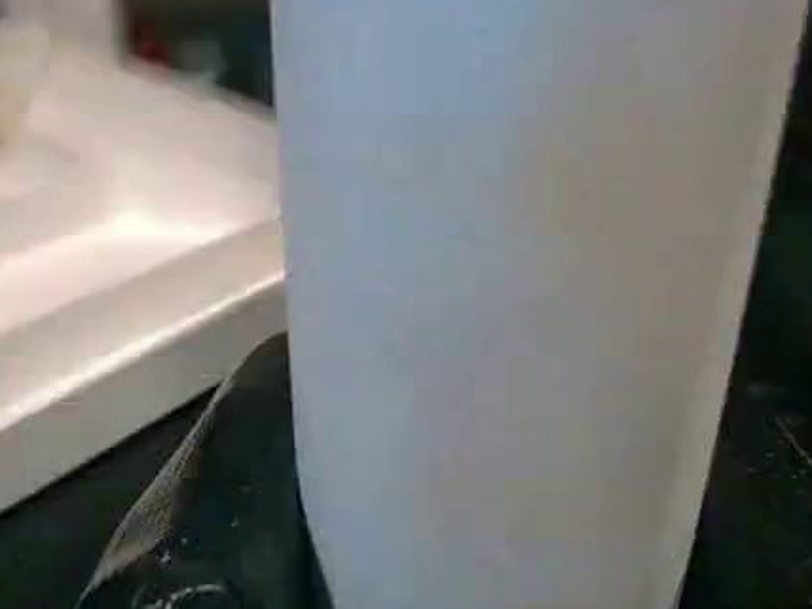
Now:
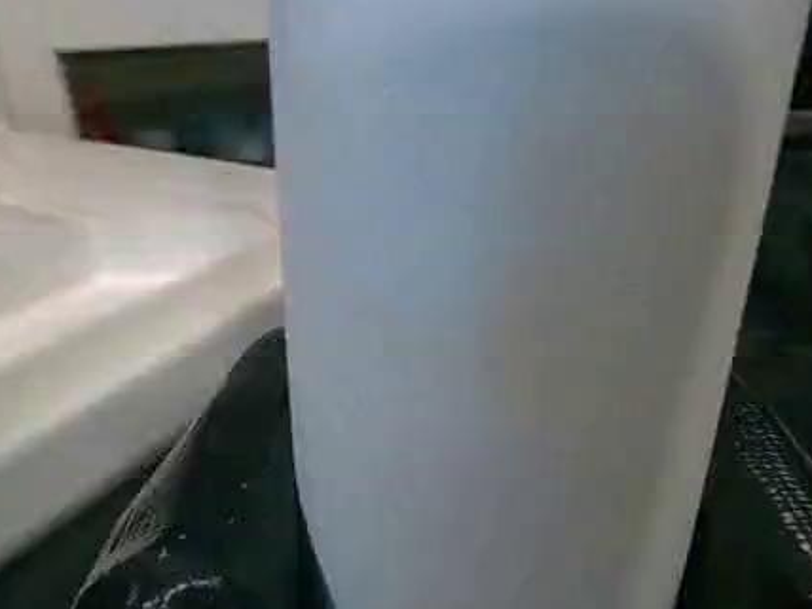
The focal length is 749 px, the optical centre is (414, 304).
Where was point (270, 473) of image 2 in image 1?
on the gripper
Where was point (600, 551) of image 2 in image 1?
out of view
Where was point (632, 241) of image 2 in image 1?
out of view
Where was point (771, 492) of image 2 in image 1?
on the gripper
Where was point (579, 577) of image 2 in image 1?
out of view
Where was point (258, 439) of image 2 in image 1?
on the gripper
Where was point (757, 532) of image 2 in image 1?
on the gripper
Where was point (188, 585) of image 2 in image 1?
on the gripper
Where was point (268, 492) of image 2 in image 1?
on the gripper
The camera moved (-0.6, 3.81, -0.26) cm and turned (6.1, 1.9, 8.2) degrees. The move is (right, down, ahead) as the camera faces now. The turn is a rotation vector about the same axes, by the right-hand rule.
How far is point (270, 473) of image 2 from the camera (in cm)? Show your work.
Same point in image 1: it moves with the camera, so can't triangulate
Estimated depth ≈ 6.6 cm
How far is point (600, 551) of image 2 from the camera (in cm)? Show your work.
Same point in image 1: out of view, so can't triangulate
Estimated depth ≈ 6.1 cm
